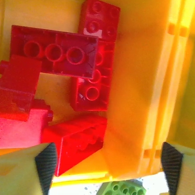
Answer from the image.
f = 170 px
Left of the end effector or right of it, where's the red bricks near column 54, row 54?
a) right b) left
b)
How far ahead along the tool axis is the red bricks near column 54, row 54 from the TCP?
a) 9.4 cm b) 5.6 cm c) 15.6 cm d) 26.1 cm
b)
